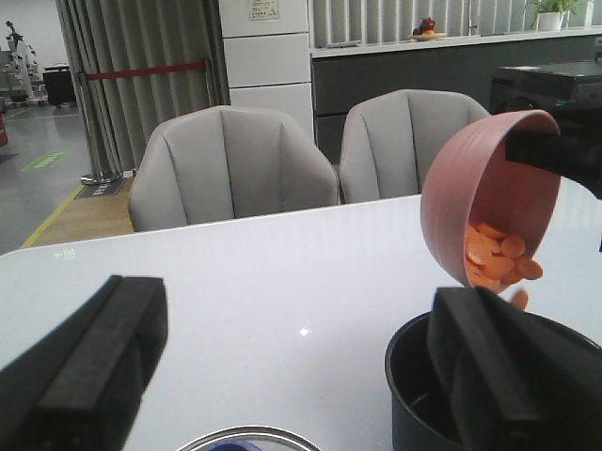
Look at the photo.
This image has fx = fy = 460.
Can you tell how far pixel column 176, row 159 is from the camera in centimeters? 109.7
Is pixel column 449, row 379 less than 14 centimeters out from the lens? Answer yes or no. Yes.
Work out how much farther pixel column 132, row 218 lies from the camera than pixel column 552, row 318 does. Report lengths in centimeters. 46.6
